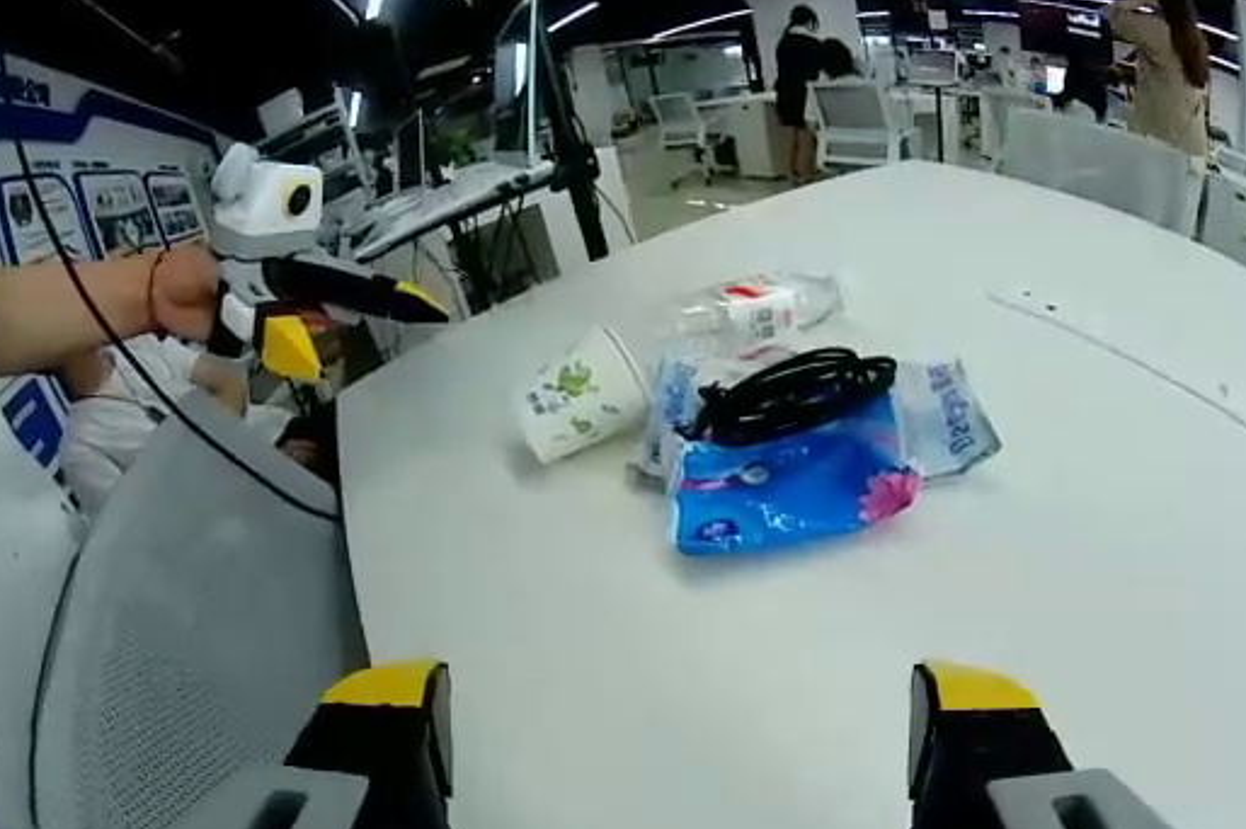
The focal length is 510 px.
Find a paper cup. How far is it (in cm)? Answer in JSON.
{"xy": [585, 396], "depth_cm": 30.9}
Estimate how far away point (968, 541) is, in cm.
22.7
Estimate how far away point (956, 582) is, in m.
0.211
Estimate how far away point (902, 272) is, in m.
0.475
